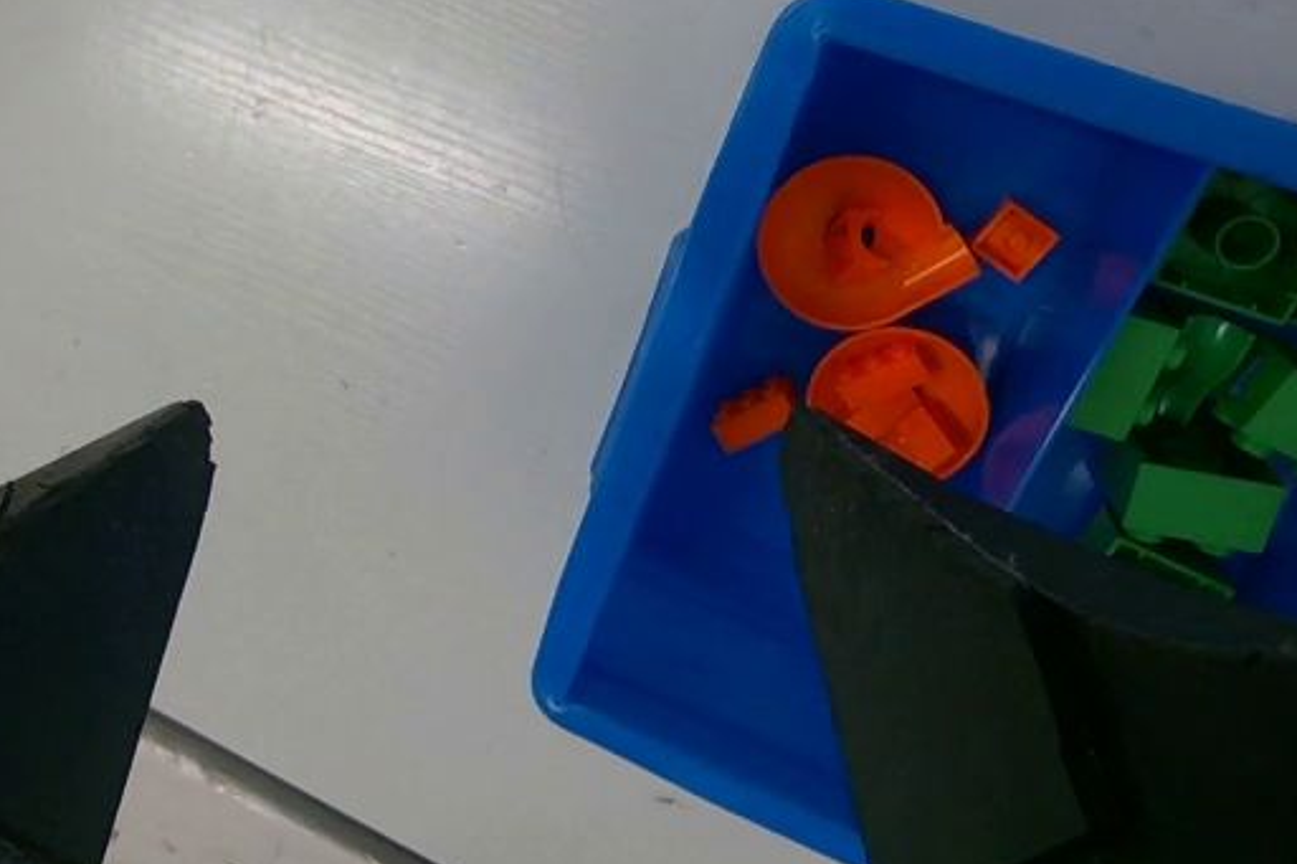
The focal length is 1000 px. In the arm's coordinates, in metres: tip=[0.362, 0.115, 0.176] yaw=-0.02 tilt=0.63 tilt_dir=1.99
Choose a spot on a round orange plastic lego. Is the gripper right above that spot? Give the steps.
Round orange plastic lego: pixel (898, 383)
Going straight down, the gripper lands at: (676, 206)
Offset right in the picture ≈ 0.067 m
Offset up in the picture ≈ -0.040 m
Picture right, in the arm's axes = (cos(yaw), sin(yaw)) = (cos(-0.02), sin(-0.02)) = (1.000, -0.020)
Picture up, in the arm's axes = (-sin(yaw), cos(yaw)) = (0.020, 1.000)
Move = offset right × picture right + offset up × picture up = 0.067 × (1.000, -0.020) + (-0.040) × (0.020, 1.000) = (0.066, -0.041) m
Target = tip + move = (0.362, 0.115) + (0.066, -0.041) = (0.428, 0.074) m
Length of the move = √(0.066² + (-0.041)²) = 0.078 m
Lined up (within 0.02 m)? 0.078 ≥ 0.02, so no
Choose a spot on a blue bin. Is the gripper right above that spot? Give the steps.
Blue bin: pixel (677, 662)
Going straight down, the gripper lands at: (676, 206)
Offset right in the picture ≈ 0.015 m
Offset up in the picture ≈ -0.120 m
Picture right, in the arm's axes = (cos(yaw), sin(yaw)) = (cos(-0.02), sin(-0.02)) = (1.000, -0.020)
Picture up, in the arm's axes = (-sin(yaw), cos(yaw)) = (0.020, 1.000)
Move = offset right × picture right + offset up × picture up = 0.015 × (1.000, -0.020) + (-0.120) × (0.020, 1.000) = (0.013, -0.120) m
Target = tip + move = (0.362, 0.115) + (0.013, -0.120) = (0.375, -0.005) m
Length of the move = √(0.013² + (-0.120)²) = 0.121 m
Lined up (within 0.02 m)? 0.121 ≥ 0.02, so no
